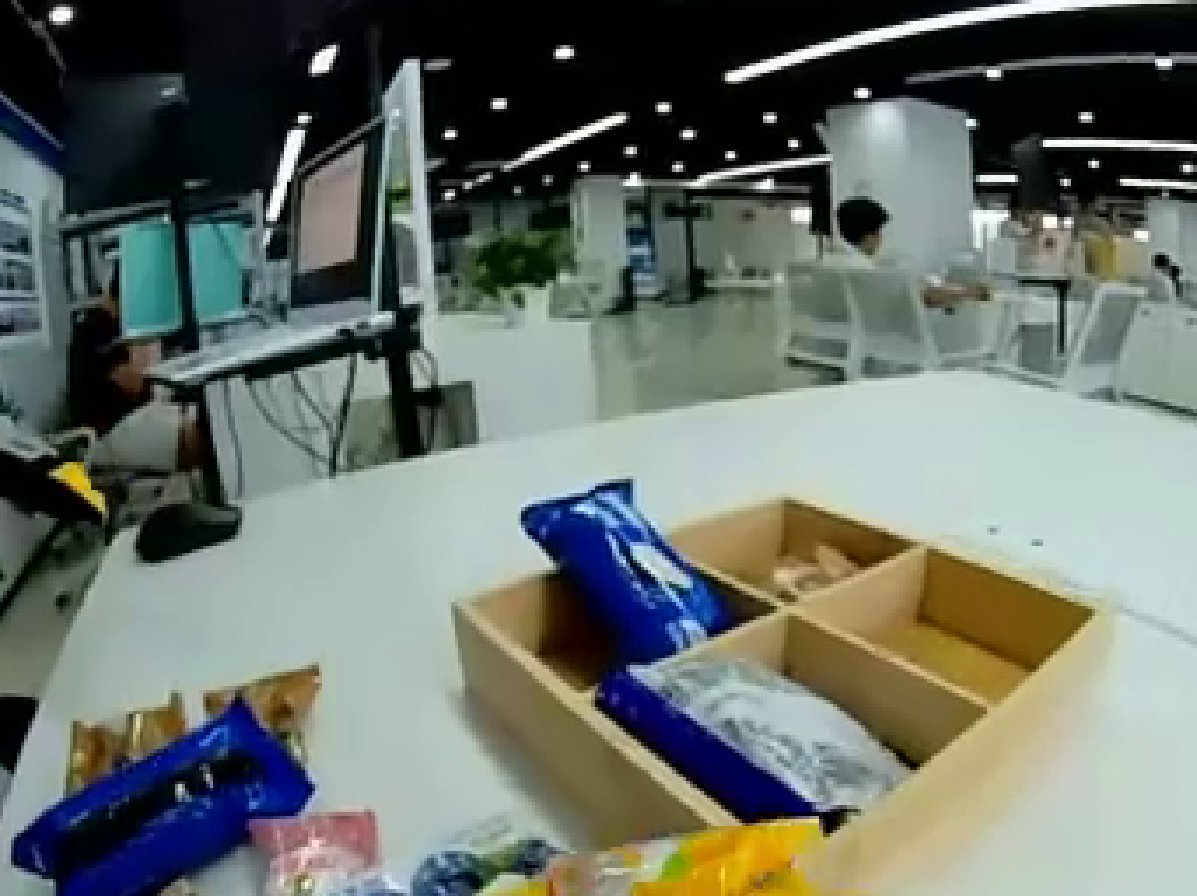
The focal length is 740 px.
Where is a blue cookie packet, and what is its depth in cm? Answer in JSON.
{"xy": [656, 600], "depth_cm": 29.1}
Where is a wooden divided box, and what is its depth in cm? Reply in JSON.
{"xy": [950, 652], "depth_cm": 31.8}
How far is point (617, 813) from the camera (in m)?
0.226
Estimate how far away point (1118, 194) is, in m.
4.402
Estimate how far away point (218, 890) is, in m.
0.205
